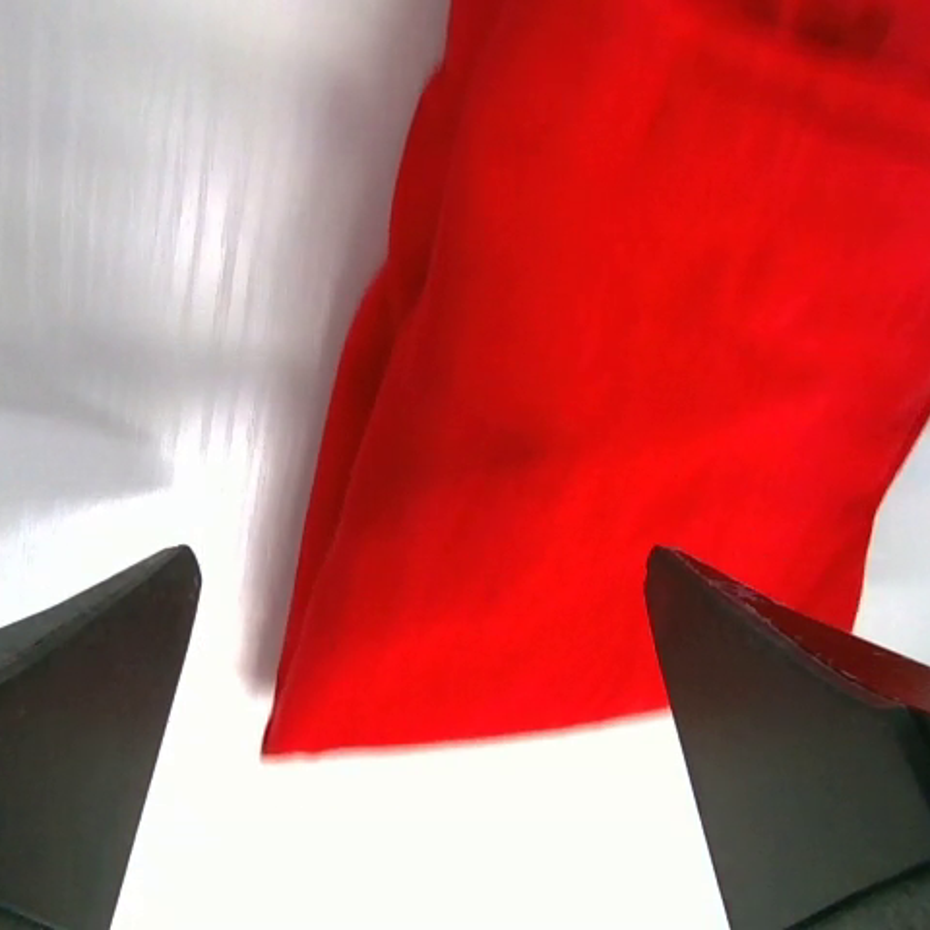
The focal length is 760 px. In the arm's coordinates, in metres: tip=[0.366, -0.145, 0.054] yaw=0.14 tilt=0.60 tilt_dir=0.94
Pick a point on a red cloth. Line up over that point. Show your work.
Red cloth: at (721, 231)
Going straight down, the gripper lands at: (359, 504)
Gap right in the image ≈ 0.092 m
Gap up in the image ≈ 0.056 m
Image right, in the arm's axes = (cos(yaw), sin(yaw)) = (cos(0.14), sin(0.14)) = (0.990, 0.140)
Image up, in the arm's axes = (-sin(yaw), cos(yaw)) = (-0.140, 0.990)
Move = gap right * image right + gap up * image up = 0.092 * (0.990, 0.140) + 0.056 * (-0.140, 0.990) = (0.083, 0.068) m
New position = tip + move = (0.366, -0.145) + (0.083, 0.068) = (0.449, -0.077) m
Distance to move = sqrt(0.083^2 + 0.068^2) = 0.107 m
Lined up before moving (within 0.02 m)? 0.107 >= 0.02, so no
